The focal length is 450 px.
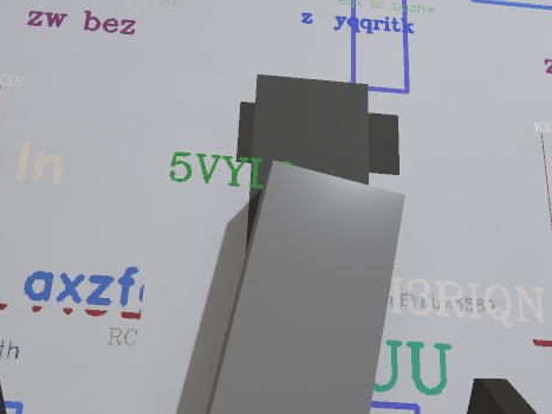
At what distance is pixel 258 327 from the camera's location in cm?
17.0

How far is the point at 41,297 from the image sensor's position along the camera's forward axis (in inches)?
7.89

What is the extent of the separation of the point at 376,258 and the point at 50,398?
152 mm

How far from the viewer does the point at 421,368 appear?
8.55 inches

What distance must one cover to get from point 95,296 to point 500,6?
275 mm

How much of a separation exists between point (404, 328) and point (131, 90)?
18.0 cm

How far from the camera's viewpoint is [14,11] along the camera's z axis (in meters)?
0.230

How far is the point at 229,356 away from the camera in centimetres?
16.7

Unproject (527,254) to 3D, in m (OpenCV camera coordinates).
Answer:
(0.126, 0.024, 0.237)

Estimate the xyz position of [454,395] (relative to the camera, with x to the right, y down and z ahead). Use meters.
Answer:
(0.081, 0.087, 0.217)

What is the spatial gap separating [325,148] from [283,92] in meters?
0.038

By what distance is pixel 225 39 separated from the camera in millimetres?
242

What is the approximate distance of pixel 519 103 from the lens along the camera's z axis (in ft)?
0.844

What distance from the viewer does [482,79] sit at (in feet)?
0.845
